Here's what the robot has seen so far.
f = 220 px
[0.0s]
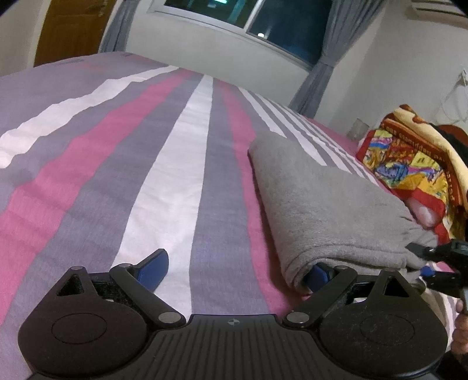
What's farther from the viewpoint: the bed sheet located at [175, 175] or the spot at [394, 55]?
The spot at [394, 55]

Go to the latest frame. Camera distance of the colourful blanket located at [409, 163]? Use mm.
Roughly 679 mm

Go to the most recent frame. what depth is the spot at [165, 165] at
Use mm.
Roughly 205 mm

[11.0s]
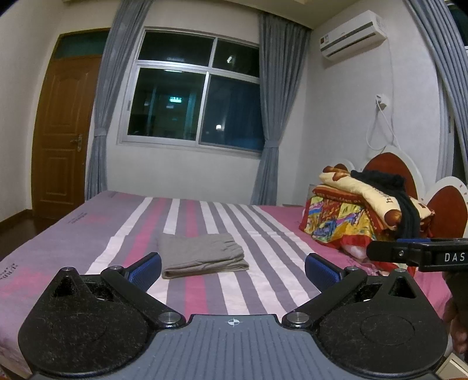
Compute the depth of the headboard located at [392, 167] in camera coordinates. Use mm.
Roughly 1183 mm

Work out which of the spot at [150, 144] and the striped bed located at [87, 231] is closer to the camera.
The striped bed located at [87, 231]

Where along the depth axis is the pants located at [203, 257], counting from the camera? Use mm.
Roughly 688 mm

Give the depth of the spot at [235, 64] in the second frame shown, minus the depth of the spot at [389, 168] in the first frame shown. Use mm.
1460 mm

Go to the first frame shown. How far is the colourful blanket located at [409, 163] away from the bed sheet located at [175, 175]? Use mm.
Roughly 921 mm

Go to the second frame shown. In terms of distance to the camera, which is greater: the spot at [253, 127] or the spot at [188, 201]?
The spot at [253, 127]

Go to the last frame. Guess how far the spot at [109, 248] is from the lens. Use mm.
Roughly 680 mm

